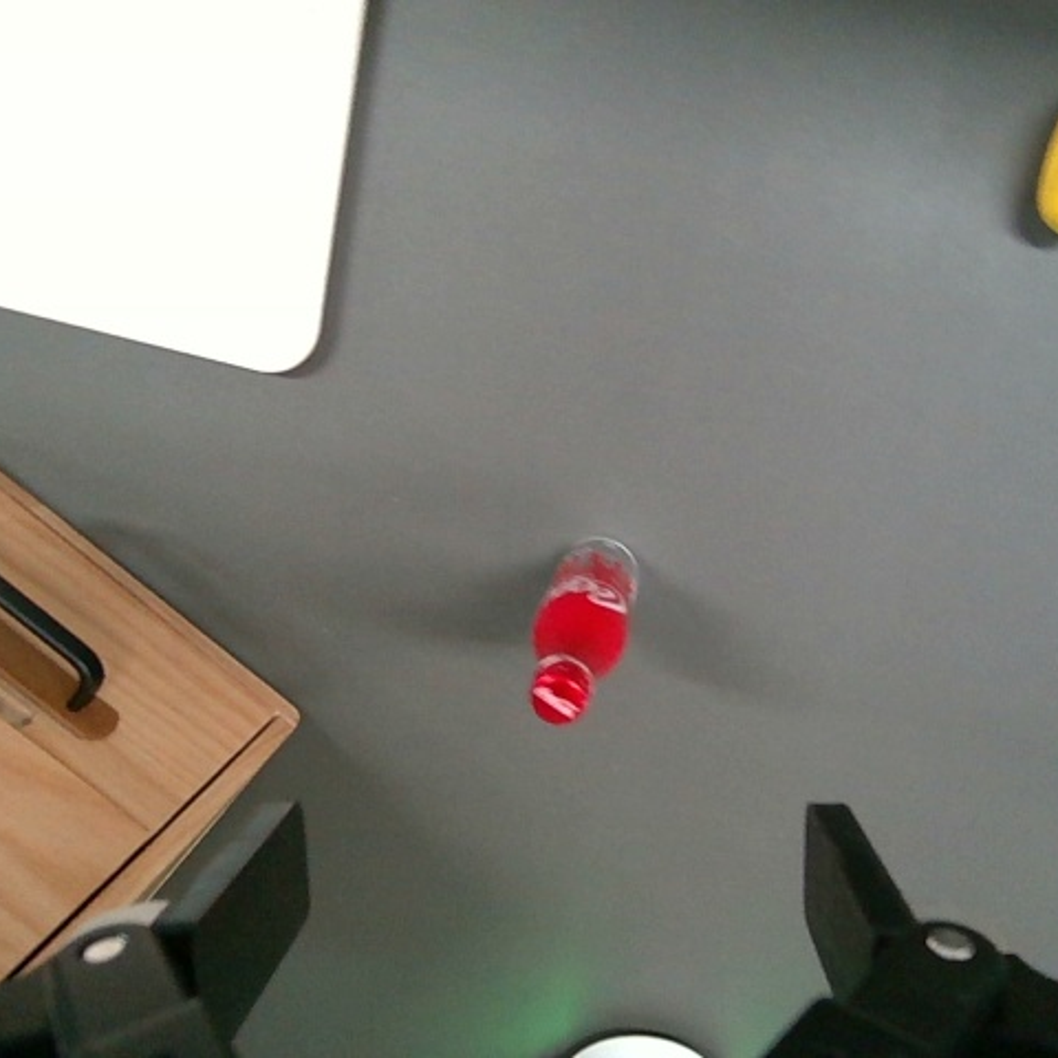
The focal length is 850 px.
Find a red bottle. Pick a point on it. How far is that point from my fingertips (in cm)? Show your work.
Where the fingertips would meet: pixel (545, 822), depth: about 15.5 cm
Red bottle: pixel (580, 622), depth: about 45.8 cm
Forward = object depth - fingertip depth = 45.8 - 15.5 = 30.3 cm
Right of the fingertips: about 0.0 cm
Down from the fingertips: about -0.4 cm
Total distance = sqrt(forward^2 + right^2 + down^2) = sqrt(30.3^2 + 0.0^2 + (-0.4)^2) = 30.3 cm
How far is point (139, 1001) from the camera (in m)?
0.09
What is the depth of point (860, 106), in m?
0.50
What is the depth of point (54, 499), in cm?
60.4
